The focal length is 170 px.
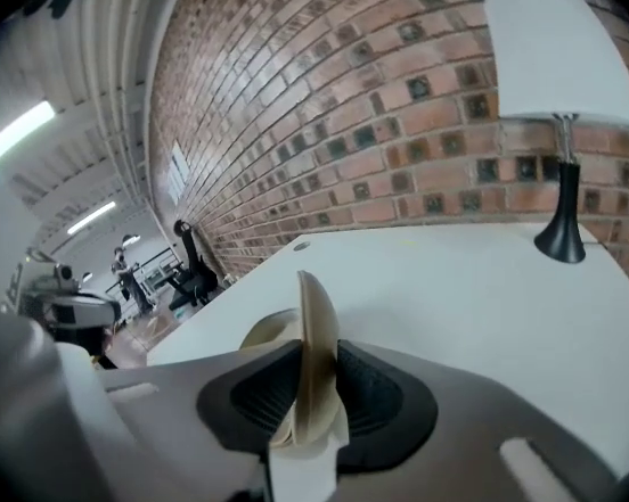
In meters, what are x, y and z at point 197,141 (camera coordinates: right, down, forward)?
(-0.651, -0.612, 0.771)

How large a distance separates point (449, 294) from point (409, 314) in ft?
0.204

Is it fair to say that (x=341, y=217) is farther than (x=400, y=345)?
Yes

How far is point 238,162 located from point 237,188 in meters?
0.138

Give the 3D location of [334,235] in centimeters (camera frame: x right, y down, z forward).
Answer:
(6.0, -4.8, 51.6)

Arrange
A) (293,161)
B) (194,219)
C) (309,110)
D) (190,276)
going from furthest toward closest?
(190,276), (194,219), (293,161), (309,110)

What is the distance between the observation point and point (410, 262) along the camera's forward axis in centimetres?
27.2

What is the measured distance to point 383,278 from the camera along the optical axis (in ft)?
0.868

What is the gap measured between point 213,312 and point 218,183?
30.33 inches

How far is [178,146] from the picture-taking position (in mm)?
959

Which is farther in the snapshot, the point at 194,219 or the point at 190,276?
the point at 190,276

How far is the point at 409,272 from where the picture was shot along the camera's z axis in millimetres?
251

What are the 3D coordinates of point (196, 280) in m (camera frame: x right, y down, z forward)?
(-1.260, 0.308, 1.628)

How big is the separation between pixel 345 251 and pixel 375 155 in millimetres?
232

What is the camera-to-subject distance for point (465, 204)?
278 mm

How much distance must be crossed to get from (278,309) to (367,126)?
41.8 cm

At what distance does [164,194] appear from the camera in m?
1.996

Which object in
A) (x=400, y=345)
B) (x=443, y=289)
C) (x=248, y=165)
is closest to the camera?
(x=400, y=345)

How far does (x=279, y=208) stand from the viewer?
652 millimetres

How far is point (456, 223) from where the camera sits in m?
0.309

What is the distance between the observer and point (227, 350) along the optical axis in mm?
235

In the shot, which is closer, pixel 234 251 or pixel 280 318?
pixel 280 318

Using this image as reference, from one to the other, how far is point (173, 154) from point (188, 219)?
777mm
